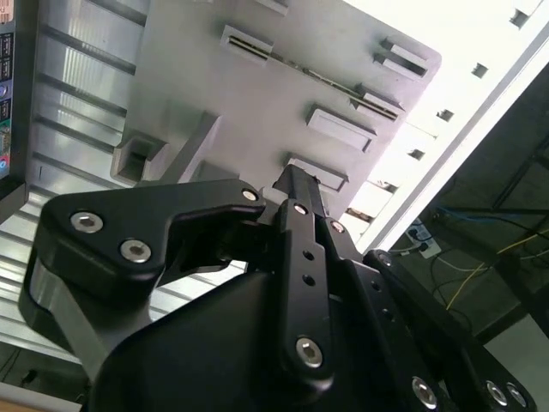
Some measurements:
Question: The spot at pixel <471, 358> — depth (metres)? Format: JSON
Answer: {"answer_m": 0.09}

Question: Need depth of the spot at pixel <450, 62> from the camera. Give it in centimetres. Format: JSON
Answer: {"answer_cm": 26}

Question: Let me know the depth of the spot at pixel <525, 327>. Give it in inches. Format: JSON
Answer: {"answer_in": 60}

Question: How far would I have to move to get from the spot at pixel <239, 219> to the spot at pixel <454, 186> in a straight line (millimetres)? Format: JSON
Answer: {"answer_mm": 1287}

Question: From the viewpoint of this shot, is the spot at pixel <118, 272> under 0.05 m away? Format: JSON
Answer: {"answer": false}

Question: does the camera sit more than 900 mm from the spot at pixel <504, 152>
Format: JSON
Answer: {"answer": true}

